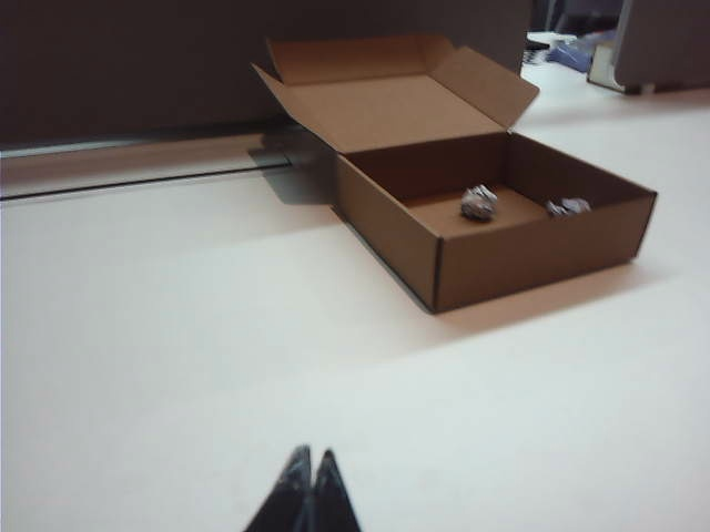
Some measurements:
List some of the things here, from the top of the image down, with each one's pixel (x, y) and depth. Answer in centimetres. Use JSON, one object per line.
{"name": "brown cardboard box", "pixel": [412, 122], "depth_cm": 54.8}
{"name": "crumpled foil ball", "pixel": [479, 203], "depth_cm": 48.5}
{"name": "crumpled foil ball", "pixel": [569, 206], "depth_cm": 45.4}

